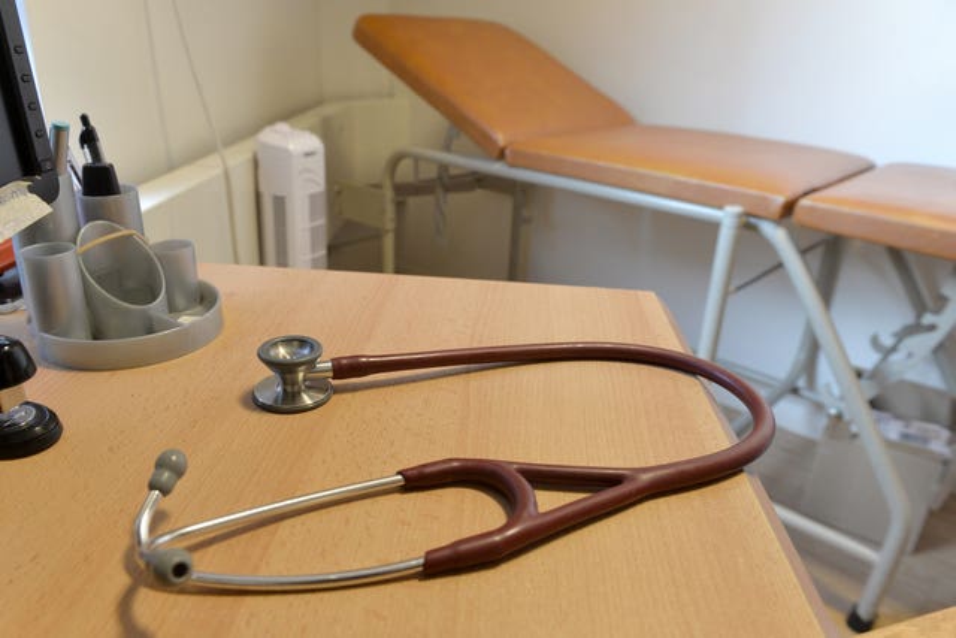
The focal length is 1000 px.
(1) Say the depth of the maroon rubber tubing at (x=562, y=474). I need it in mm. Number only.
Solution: 592
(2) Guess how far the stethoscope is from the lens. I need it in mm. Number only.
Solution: 593
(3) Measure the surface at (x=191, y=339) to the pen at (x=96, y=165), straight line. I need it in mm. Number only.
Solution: 146
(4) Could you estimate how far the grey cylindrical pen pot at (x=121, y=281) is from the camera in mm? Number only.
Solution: 734
